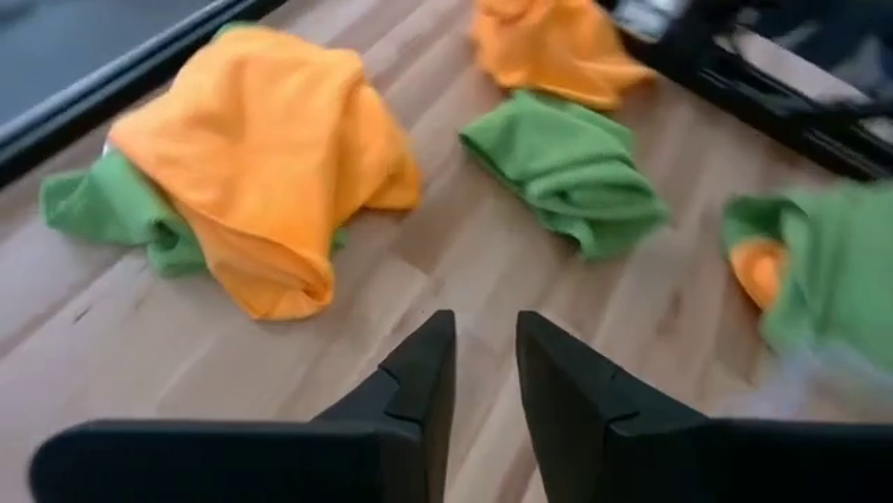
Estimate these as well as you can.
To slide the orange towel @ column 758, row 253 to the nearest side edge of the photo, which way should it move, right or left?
right

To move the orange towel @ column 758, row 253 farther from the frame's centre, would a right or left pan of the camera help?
left

